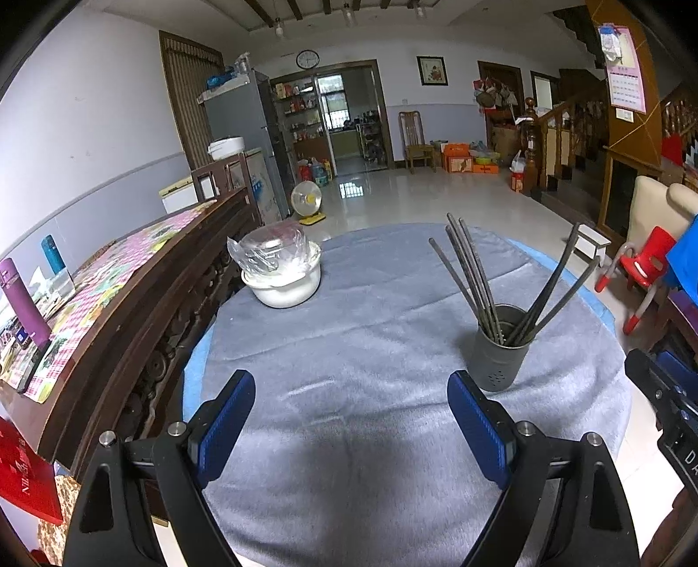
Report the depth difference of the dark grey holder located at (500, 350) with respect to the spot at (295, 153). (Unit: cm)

approximately -336.1 cm

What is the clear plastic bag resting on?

A white bowl

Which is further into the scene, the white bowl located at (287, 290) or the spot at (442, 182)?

the spot at (442, 182)

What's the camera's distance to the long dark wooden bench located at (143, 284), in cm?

approximately 38.0 cm

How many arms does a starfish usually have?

Most starfish have five arms.

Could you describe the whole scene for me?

A table draped in grey cloth fills the foreground, holding a white bowl with plastic over it and a grey holder full of long dark sticks. Carved dark wooden furniture with a colourful cover stands on the left, and a red child's chair is on the right. Behind them is a room with a shiny tiled floor, a wall clock, an open doorway and a wooden staircase.

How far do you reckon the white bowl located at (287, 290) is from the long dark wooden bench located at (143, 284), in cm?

approximately 28.3 cm

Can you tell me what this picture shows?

It shows a gripper's black and blue fingers over a grey cloth-covered table inside a home, with a few containers on the table.

